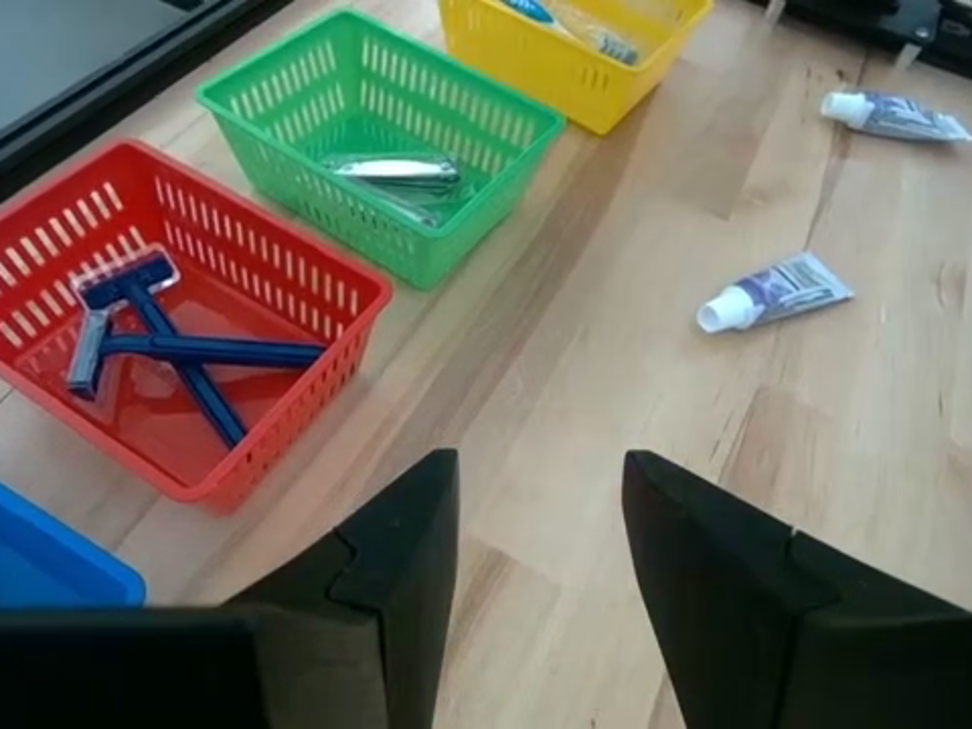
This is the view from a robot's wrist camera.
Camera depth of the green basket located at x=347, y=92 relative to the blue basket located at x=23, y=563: farther.
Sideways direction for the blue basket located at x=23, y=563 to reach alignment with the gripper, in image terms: right.
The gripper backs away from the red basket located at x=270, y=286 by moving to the right.
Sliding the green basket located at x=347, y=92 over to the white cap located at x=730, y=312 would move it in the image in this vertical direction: down.
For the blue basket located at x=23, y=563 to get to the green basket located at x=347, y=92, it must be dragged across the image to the right.
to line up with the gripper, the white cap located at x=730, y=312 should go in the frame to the left.
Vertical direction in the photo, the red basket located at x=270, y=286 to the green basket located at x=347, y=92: up.
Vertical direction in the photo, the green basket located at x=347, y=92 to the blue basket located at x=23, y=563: down.
